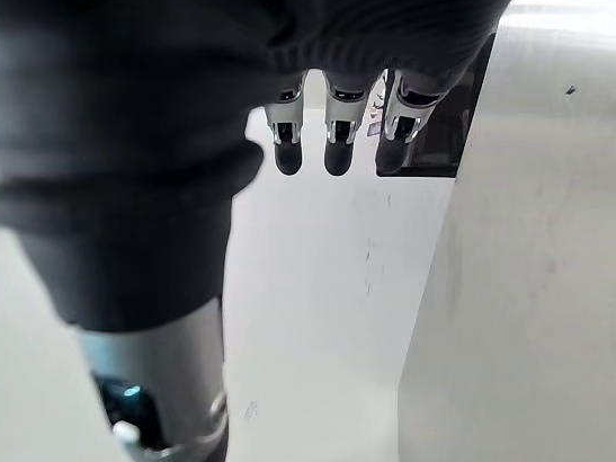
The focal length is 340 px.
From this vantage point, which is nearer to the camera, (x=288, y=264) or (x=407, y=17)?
(x=407, y=17)

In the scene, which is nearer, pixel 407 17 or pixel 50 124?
pixel 50 124

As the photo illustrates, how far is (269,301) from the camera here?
0.738 m

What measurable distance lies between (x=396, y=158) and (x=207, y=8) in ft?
0.530

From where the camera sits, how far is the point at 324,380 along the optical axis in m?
0.662

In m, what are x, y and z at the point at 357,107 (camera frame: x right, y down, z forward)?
(0.024, -0.061, 0.170)

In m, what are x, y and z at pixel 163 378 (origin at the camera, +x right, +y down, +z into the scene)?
(-0.028, 0.029, 0.064)

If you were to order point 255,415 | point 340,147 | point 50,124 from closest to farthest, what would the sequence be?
point 50,124, point 340,147, point 255,415

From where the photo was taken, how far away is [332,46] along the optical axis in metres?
0.069

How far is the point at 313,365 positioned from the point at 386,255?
0.979 ft

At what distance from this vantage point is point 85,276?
5.3cm

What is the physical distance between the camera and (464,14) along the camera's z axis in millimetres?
65

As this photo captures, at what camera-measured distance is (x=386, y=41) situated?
0.069m

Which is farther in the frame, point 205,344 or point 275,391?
point 275,391

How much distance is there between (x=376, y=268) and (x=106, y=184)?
2.487 feet

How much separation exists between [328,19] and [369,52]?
0.014 meters

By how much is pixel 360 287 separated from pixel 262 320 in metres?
0.224

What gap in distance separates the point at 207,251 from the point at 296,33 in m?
0.042

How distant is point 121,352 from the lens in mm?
60

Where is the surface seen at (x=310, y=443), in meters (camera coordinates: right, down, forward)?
(0.003, 0.378, 0.606)

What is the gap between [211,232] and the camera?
0.060 metres

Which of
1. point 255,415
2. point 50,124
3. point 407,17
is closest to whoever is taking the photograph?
point 50,124

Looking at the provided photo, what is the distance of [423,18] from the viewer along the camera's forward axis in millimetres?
65
